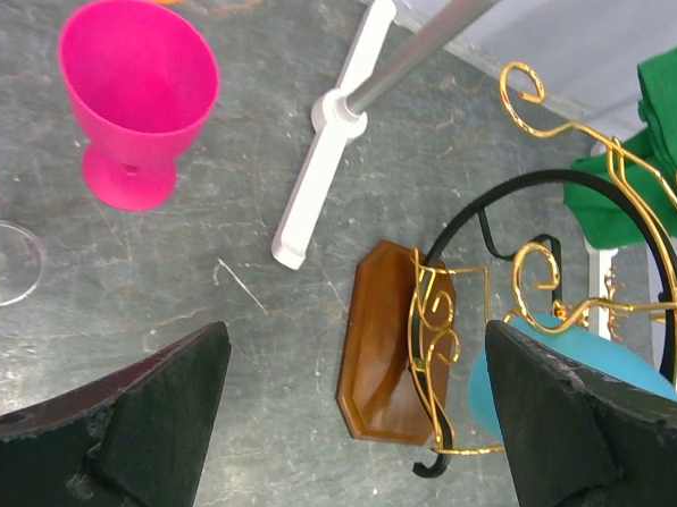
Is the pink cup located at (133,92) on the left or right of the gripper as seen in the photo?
left
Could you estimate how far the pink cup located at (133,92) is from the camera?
about 0.315 metres
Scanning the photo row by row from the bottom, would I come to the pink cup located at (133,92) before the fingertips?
no
